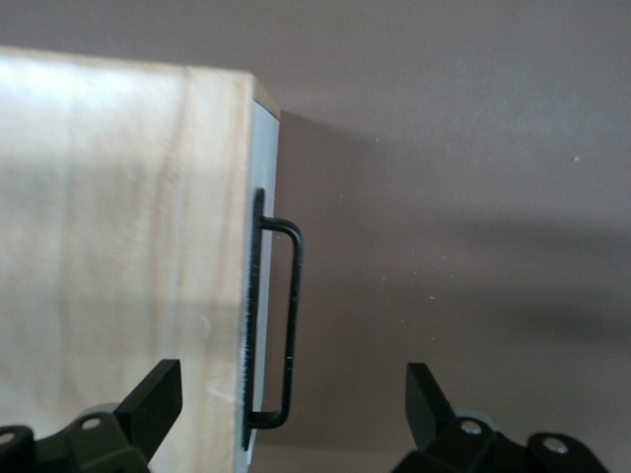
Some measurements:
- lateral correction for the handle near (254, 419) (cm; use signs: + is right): -3.8
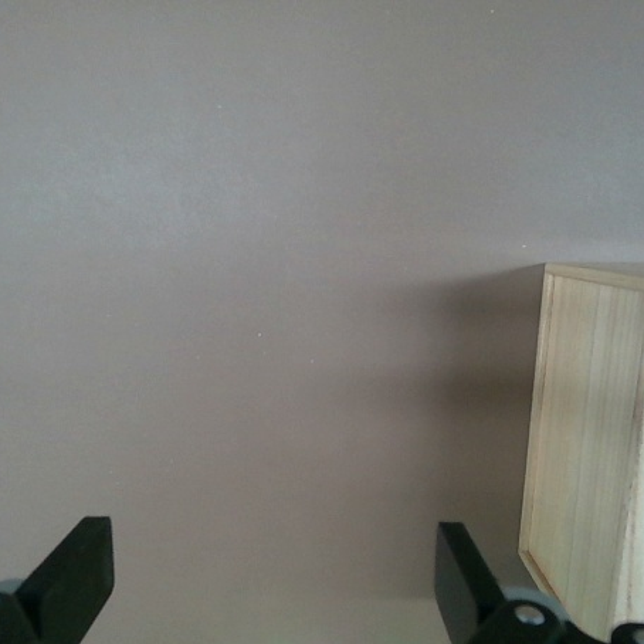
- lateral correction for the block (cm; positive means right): 26.5
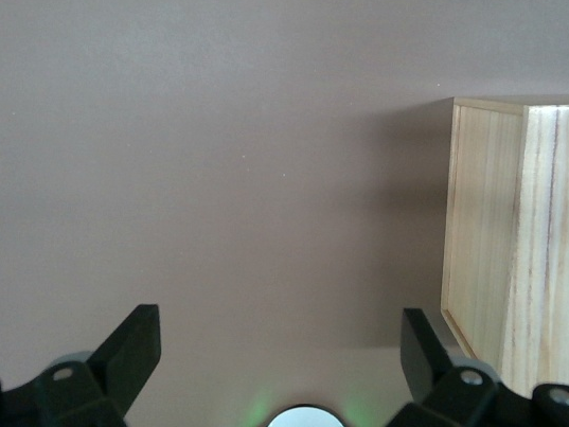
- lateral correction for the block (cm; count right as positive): 26.0
